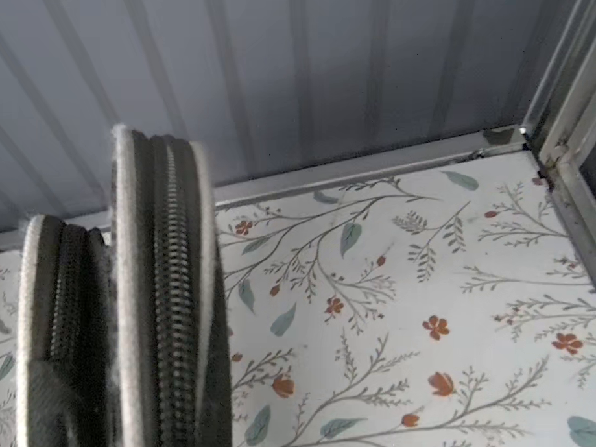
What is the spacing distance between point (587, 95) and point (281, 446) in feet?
1.093

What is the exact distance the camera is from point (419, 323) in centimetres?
35.3

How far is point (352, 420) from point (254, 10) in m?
0.275

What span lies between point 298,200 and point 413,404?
186 millimetres

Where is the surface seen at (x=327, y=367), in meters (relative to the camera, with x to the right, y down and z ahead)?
(0.019, 0.101, 0.339)

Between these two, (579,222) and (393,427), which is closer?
(393,427)

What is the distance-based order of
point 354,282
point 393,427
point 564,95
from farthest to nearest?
point 564,95 → point 354,282 → point 393,427

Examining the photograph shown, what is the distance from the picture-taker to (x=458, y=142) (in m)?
0.454

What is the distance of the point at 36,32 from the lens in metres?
0.297

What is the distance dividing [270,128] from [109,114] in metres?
0.143

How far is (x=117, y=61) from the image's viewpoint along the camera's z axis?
1.077ft

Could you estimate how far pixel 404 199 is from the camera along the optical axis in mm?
414

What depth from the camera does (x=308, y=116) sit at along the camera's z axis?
1.332 feet

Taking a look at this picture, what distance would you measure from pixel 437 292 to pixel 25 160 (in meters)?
0.377

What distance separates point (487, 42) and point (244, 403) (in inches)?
11.99

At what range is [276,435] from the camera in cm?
31.4

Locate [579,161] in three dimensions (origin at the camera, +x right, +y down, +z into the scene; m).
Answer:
(0.214, -0.042, 0.444)

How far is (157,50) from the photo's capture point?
12.95 inches

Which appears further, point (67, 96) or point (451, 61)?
point (451, 61)

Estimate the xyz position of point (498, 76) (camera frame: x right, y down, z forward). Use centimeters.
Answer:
(14.4, -10.2, 41.5)

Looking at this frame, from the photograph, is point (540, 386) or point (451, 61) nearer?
point (540, 386)

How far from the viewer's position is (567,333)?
344mm

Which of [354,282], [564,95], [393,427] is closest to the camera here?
[393,427]
